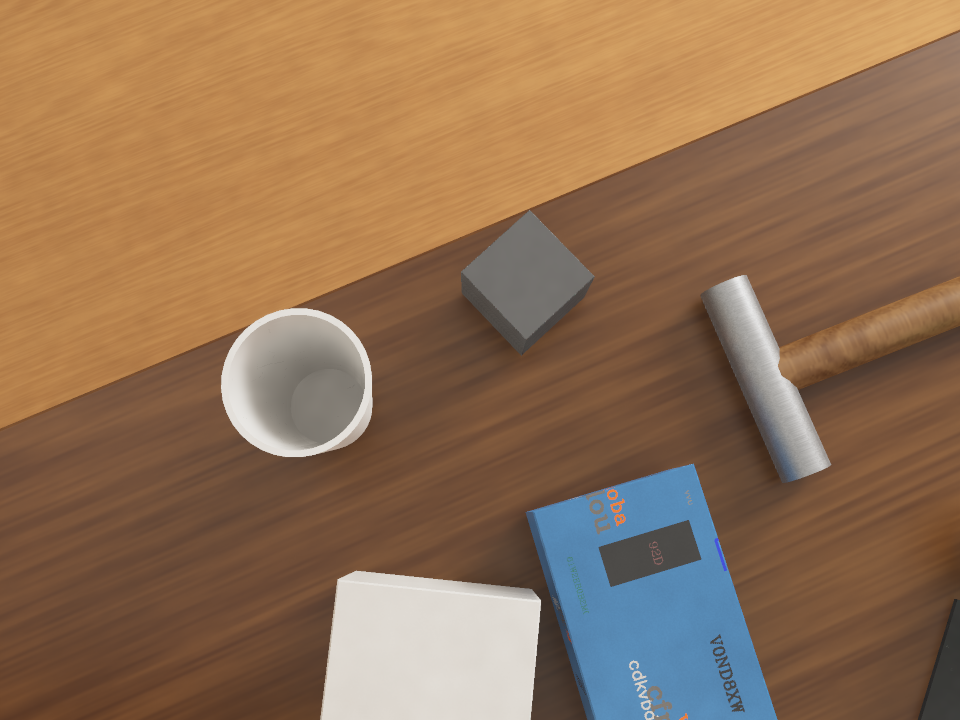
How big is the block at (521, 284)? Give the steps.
Physical span ~ 5.7 cm
Edge pixels: (487, 318), (563, 245)
Span in the image = sqrt((563 - 487)**2 + (318 - 245)**2) = 105 px
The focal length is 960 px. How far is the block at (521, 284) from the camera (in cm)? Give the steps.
Distance = focal length * physical span / span in the image = 960 * 5.7 / 105 = 52.1 cm
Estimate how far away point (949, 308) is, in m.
0.51
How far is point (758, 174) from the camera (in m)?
0.55
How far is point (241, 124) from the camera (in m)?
1.35
